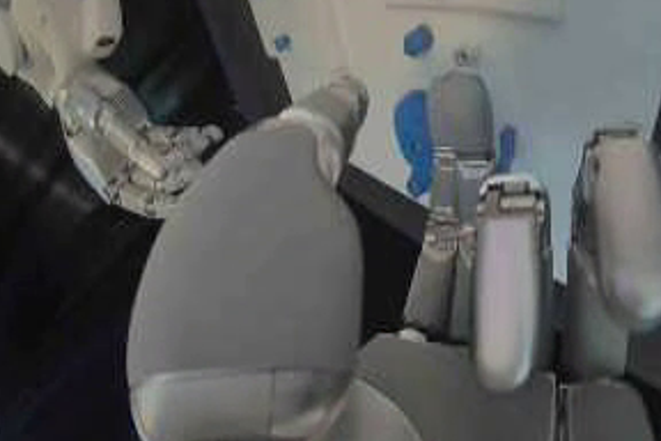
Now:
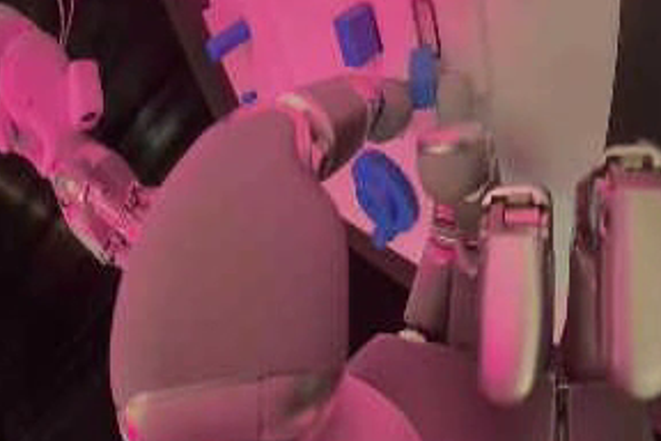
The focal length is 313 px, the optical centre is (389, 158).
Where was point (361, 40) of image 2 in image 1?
out of view
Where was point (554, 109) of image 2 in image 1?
[622, 40]
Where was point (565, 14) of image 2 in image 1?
out of view
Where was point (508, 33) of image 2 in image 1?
out of view
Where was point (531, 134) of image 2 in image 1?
[597, 65]
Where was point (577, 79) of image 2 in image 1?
[645, 11]
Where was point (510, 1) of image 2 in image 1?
out of view
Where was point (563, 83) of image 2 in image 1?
[632, 15]
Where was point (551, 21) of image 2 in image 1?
out of view
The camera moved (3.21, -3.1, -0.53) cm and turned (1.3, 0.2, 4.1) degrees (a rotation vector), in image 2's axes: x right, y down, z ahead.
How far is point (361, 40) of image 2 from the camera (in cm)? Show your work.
In image 1: out of view, so can't triangulate
Estimated depth ≈ 14.9 cm
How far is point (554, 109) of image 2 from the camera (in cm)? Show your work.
In image 1: (622, 40)
Lens distortion: too large to triangulate
Estimated depth ≈ 12.2 cm
